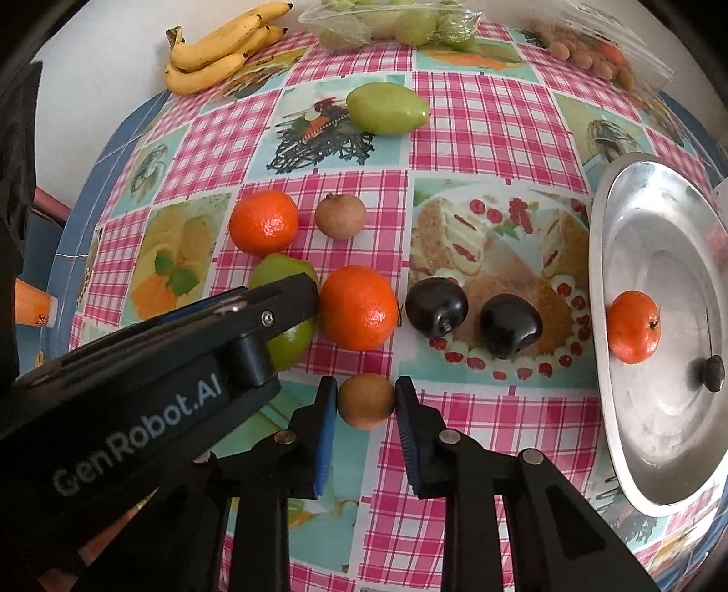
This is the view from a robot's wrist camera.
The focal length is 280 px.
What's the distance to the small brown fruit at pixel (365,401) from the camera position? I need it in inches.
4 inches

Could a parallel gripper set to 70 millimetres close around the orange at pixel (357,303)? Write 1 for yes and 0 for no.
1

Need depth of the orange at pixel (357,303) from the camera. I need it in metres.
0.11 metres

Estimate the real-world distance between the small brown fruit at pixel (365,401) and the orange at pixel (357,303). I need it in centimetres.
4 centimetres

